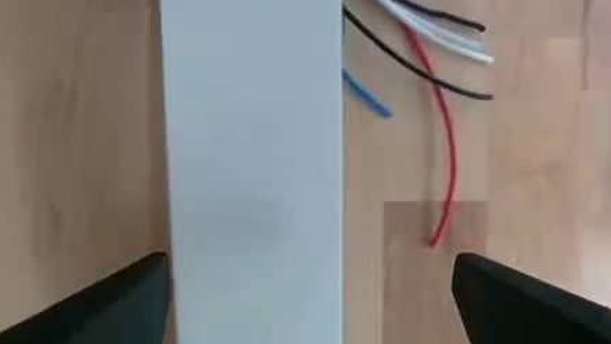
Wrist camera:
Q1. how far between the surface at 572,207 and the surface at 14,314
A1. 8.5 inches

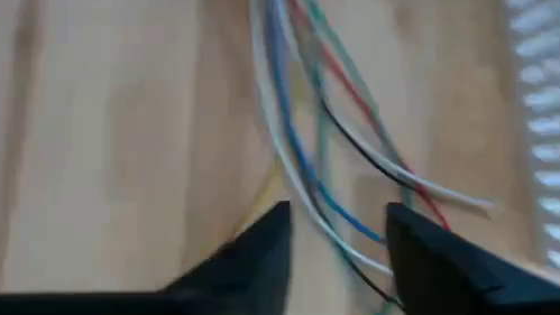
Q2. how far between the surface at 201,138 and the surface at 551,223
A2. 7.8 inches

